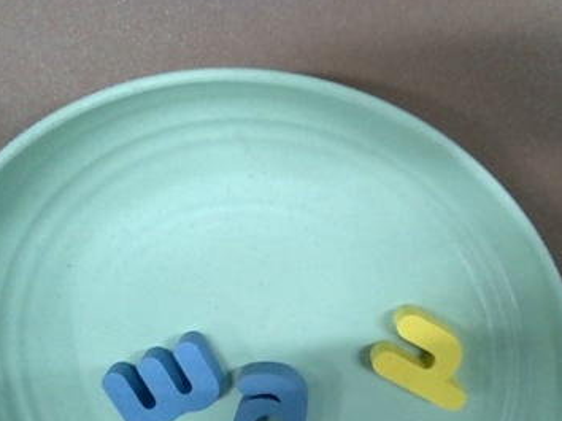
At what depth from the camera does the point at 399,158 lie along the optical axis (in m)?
0.170

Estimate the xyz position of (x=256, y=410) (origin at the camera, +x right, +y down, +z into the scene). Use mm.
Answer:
(-8, 65, 196)

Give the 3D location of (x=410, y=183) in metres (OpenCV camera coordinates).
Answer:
(0.037, -0.007, 0.176)

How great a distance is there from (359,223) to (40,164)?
0.303 ft

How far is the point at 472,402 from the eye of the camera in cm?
19.3

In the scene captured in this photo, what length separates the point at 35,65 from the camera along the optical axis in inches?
7.51

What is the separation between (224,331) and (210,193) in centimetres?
4.5

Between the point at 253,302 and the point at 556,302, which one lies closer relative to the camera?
the point at 556,302

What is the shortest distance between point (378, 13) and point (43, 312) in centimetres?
13.9

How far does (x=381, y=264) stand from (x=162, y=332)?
75 millimetres

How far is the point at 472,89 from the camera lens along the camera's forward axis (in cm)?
18.0

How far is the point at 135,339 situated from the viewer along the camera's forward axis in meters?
0.203

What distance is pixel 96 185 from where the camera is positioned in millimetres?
188

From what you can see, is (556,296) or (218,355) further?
(218,355)

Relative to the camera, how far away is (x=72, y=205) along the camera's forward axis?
19.0 centimetres

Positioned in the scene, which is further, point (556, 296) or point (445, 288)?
point (445, 288)

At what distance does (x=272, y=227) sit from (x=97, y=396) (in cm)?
8.6

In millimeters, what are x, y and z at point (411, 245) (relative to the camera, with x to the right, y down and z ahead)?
(40, 11, 185)

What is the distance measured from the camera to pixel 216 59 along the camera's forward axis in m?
0.185

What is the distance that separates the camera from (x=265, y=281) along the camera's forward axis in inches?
7.64

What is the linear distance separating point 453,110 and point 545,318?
2.59 inches
